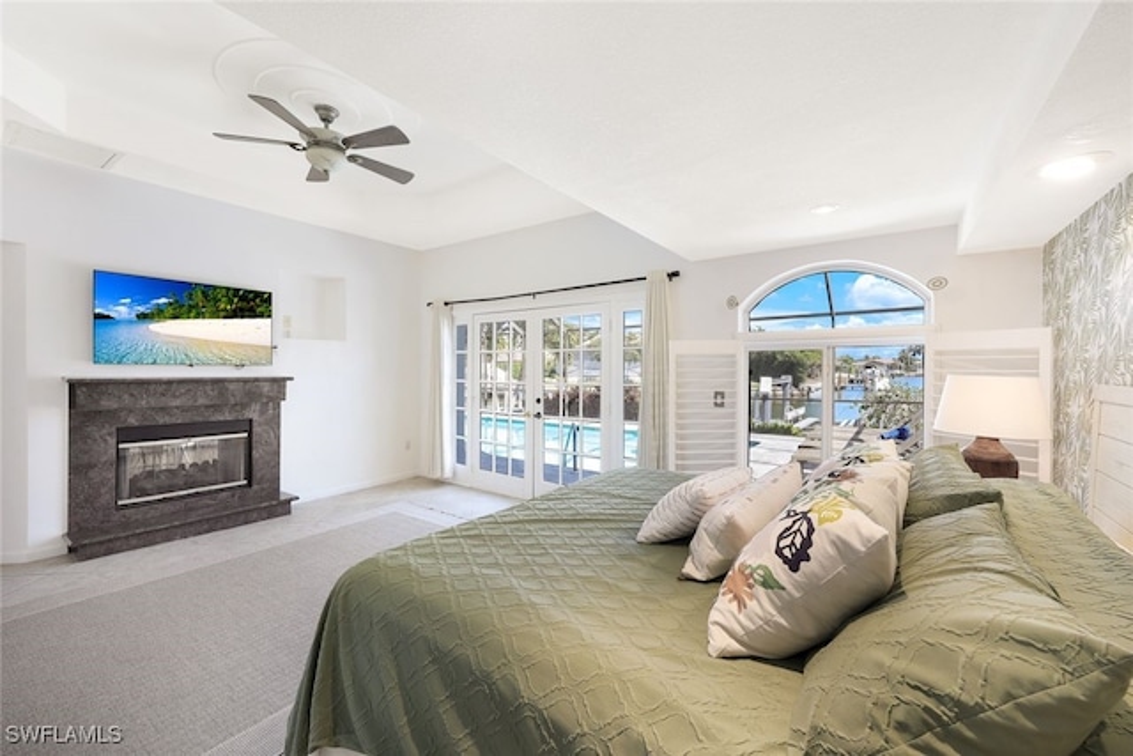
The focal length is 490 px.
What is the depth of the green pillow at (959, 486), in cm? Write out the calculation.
Edges: (903, 517), (1002, 494)
Actual size ≈ 29.6 cm
Size in pixels = √((1002 - 903)² + (517 - 494)²) = 102 px
Distance from the camera = focal length × actual size / size in pixels = 490 × 29.6 / 102 = 142.2 cm
